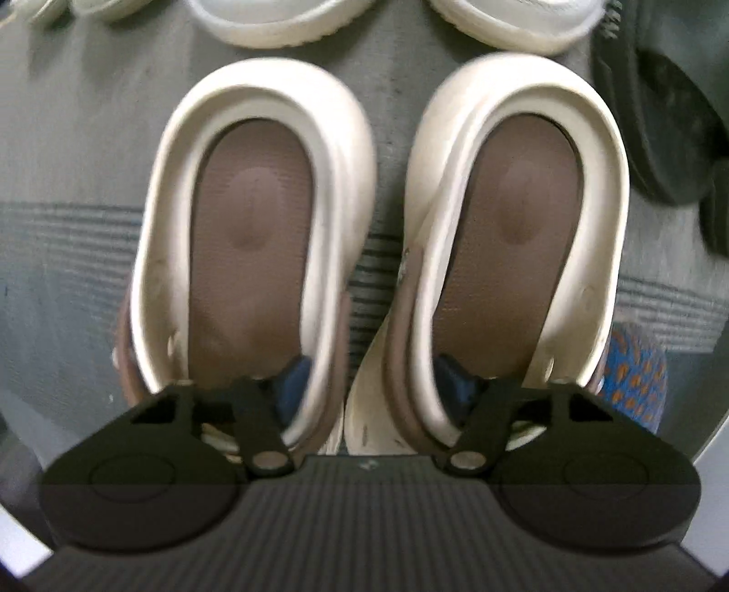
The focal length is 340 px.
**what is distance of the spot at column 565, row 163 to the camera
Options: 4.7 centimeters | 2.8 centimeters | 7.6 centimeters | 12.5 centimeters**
12.5 centimeters

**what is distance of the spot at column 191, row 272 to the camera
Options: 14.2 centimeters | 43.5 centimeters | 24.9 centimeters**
14.2 centimeters

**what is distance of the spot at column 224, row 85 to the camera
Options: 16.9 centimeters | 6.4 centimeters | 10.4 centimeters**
10.4 centimeters

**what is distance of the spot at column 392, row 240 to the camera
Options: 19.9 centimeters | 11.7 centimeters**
19.9 centimeters

